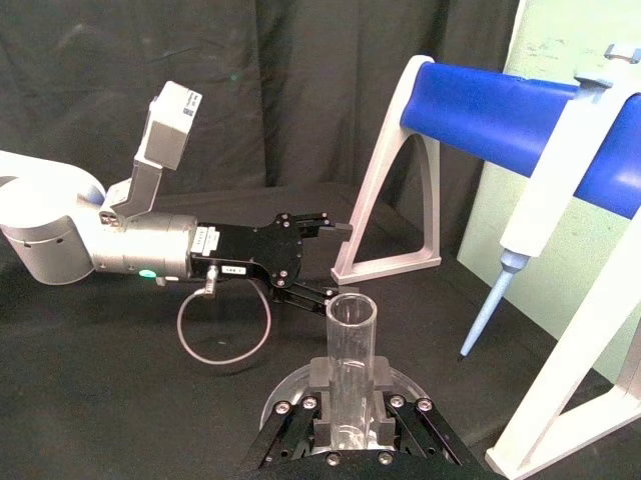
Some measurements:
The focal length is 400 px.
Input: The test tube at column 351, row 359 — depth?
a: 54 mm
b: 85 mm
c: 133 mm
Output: c
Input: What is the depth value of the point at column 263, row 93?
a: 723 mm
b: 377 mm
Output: a
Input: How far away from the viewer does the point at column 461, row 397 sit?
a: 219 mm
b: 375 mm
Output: b
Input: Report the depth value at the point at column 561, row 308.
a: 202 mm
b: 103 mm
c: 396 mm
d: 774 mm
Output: d
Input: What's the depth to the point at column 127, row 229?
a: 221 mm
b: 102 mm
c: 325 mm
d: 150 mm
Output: c
